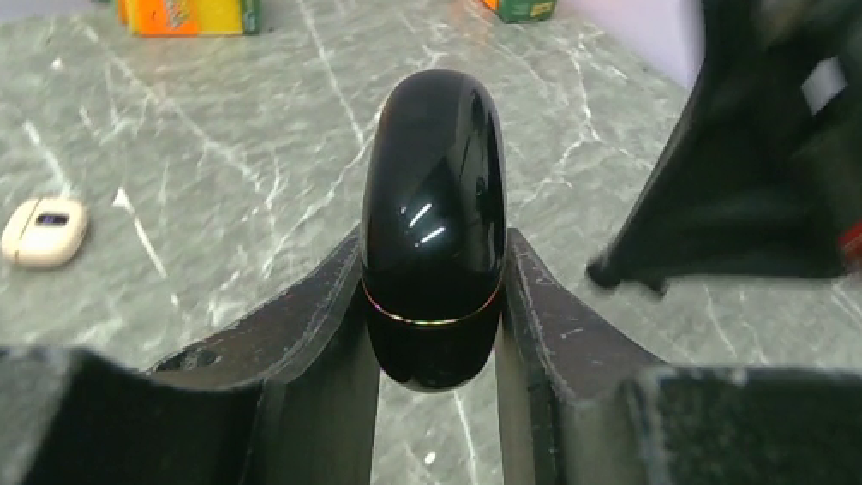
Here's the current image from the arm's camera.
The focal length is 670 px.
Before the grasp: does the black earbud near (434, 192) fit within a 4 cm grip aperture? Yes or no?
yes
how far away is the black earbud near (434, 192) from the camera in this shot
approx. 10.4 cm
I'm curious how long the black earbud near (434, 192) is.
approx. 5.6 cm
